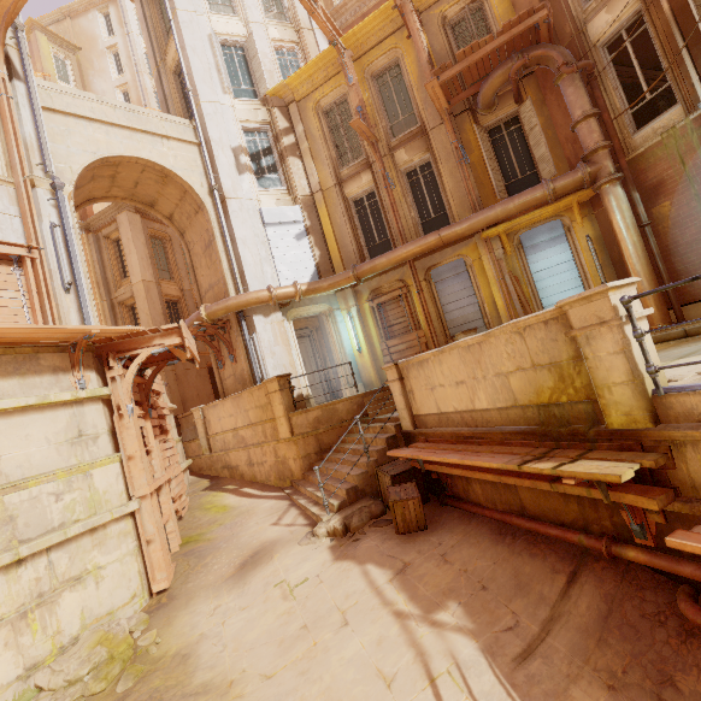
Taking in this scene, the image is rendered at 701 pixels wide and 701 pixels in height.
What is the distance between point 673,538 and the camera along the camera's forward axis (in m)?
3.09

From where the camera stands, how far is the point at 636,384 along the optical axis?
149 inches

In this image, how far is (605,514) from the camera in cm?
441

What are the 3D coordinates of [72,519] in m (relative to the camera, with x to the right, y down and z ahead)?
(-4.51, 2.76, 6.38)

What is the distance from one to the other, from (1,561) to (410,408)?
6.84 metres

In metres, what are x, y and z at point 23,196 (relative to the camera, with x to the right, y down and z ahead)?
(-7.54, -3.55, 9.05)

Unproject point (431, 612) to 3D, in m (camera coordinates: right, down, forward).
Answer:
(1.03, 3.31, 4.86)

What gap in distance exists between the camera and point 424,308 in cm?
1332

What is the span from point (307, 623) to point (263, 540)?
302 cm

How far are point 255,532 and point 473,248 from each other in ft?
33.9

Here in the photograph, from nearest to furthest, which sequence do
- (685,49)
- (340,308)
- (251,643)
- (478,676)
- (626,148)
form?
(478,676), (251,643), (685,49), (626,148), (340,308)

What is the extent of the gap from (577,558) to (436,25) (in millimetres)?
15667

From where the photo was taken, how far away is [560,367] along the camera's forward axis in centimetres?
465

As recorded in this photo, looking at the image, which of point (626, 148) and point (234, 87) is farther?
point (234, 87)

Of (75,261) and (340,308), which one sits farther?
(340,308)

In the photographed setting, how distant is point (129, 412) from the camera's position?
759 centimetres

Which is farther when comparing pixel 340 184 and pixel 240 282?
pixel 340 184

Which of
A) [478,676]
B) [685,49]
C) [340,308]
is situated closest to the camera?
[478,676]

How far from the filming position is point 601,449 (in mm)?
4237

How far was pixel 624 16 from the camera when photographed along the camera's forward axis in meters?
9.57

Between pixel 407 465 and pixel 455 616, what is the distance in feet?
10.5

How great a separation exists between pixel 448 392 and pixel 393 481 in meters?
2.06

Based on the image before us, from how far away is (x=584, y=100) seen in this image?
9.98 m
